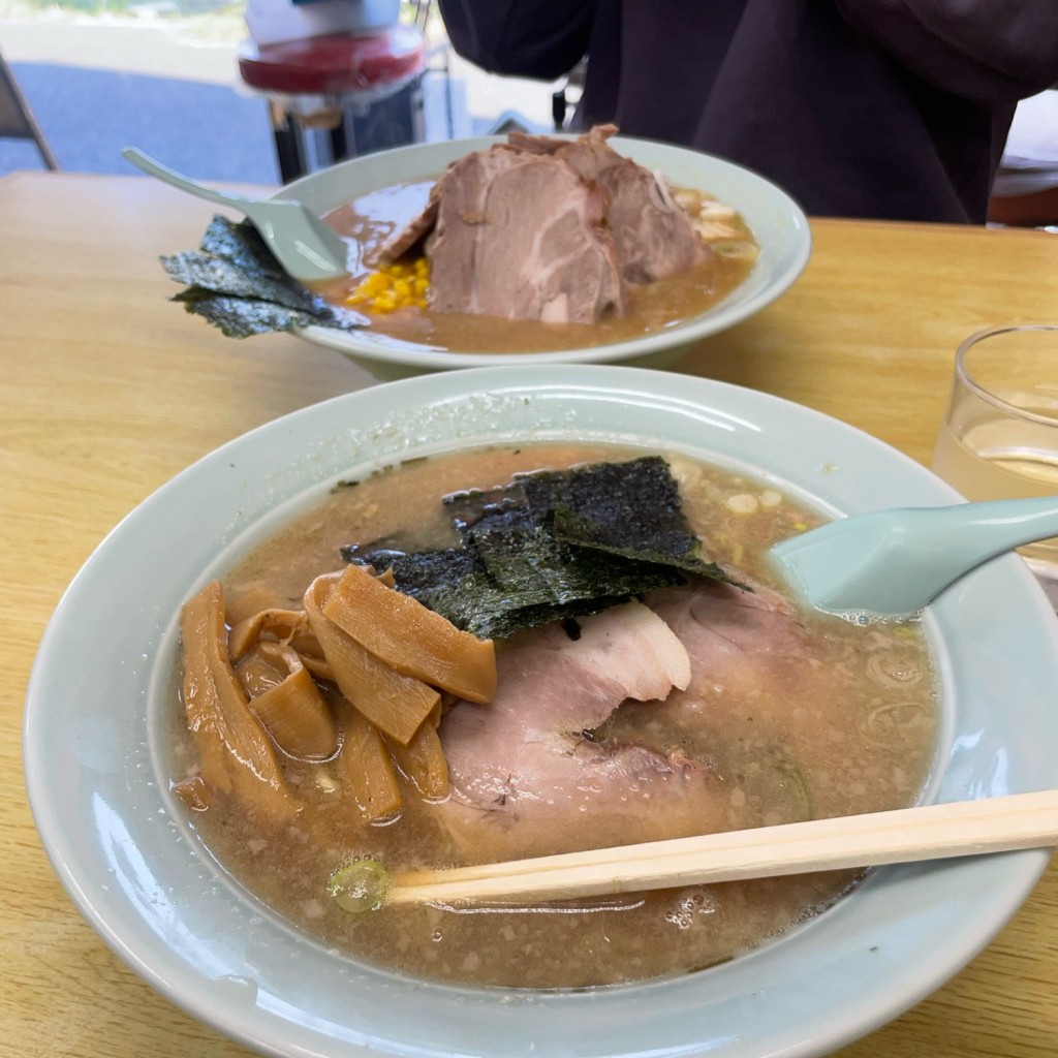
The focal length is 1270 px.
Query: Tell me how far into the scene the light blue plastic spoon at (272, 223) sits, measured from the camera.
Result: 0.559 m.
